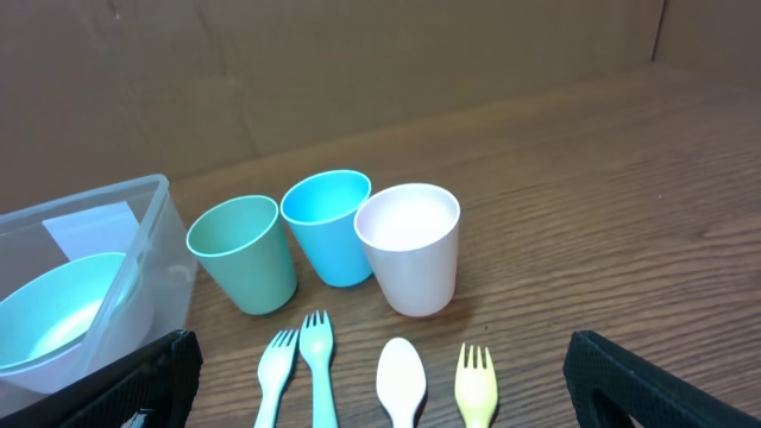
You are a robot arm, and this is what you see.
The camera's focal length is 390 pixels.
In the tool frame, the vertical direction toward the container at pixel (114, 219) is down.
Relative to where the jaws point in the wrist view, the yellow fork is 12.7 centimetres down.
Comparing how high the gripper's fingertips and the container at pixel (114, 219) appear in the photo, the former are lower.
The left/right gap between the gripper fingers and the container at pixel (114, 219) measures 26.2 centimetres to the left.
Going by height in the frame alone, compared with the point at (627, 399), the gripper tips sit higher.
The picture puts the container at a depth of 37.9 centimetres.
